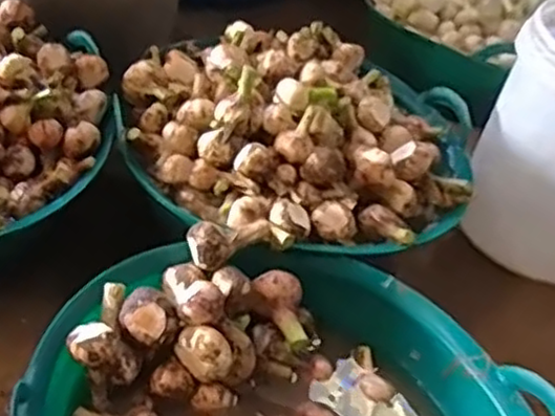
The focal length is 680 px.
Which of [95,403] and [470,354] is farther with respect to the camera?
[470,354]

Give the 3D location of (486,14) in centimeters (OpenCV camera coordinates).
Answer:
(42.0, -40.6, 156.8)

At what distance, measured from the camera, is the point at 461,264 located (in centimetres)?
123.2

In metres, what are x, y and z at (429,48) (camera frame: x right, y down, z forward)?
(0.305, -0.334, 1.546)

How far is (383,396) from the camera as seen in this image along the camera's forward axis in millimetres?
862

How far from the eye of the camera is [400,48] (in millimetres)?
1527

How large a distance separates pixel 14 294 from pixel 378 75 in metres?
0.703

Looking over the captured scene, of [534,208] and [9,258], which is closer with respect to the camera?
[9,258]

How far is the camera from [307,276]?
887 millimetres

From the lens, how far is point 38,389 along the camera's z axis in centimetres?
68.8

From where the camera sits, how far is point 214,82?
41.77 inches

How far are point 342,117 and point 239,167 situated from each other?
200mm

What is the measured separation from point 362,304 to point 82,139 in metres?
0.446

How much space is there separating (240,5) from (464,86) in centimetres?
58.4

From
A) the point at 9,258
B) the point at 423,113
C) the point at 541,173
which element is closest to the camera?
the point at 9,258

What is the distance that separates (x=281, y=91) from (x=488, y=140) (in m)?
0.392

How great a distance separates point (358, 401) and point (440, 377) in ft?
0.329

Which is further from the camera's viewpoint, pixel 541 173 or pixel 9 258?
pixel 541 173

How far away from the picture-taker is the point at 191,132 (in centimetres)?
98.4

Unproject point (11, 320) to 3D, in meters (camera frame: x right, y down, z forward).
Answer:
(-0.374, 0.160, 0.912)

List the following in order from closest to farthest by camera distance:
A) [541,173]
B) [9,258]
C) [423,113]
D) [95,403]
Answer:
[95,403] → [9,258] → [541,173] → [423,113]

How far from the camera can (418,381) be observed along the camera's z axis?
89.0 centimetres

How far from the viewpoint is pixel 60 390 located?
719 mm
